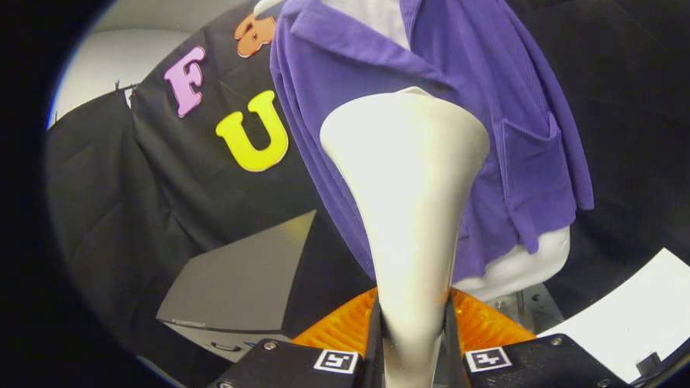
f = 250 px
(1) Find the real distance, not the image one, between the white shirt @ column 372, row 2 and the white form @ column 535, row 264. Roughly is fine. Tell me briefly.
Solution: Looks like 52cm.
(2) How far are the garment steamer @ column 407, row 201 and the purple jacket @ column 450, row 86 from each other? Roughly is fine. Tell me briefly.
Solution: Straight line: 22cm.
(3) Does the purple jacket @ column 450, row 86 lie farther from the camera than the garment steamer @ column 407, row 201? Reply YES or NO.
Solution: YES.
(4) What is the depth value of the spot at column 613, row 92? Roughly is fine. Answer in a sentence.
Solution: The depth is 31cm.
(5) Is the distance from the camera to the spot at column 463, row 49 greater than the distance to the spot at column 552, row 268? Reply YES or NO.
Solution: NO.
